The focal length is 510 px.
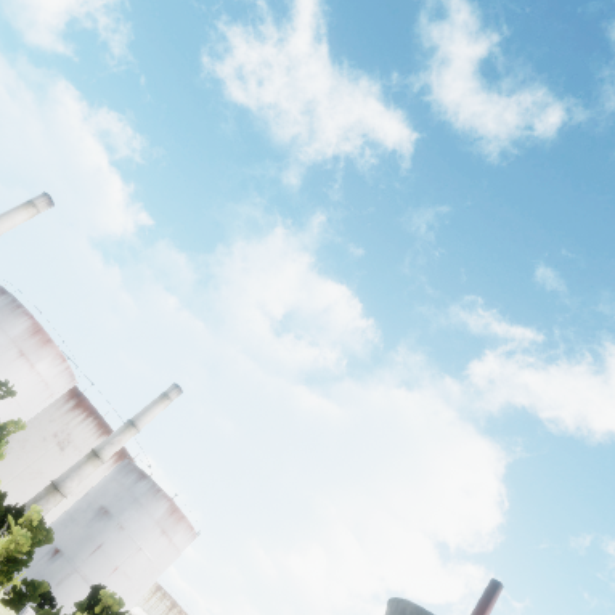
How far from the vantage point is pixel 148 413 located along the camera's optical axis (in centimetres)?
5517

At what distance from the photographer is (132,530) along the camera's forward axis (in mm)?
53689

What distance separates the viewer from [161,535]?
2171 inches

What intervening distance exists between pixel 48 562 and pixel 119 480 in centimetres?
1053

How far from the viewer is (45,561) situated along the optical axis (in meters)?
50.4

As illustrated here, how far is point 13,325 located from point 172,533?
28.5 metres

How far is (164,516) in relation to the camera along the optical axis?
183 ft

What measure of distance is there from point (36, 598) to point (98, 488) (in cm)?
3837

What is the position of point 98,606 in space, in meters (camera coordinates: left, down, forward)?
(10.98, 15.72, 25.51)

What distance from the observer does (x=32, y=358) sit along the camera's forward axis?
46.7 meters

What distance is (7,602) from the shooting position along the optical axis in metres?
21.3

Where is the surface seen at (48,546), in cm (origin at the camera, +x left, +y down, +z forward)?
(2745, 2549, 5168)

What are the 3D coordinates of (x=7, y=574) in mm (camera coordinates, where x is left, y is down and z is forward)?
(12006, 10691, 19337)

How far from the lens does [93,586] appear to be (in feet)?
88.2

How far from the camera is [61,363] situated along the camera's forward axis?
160 feet
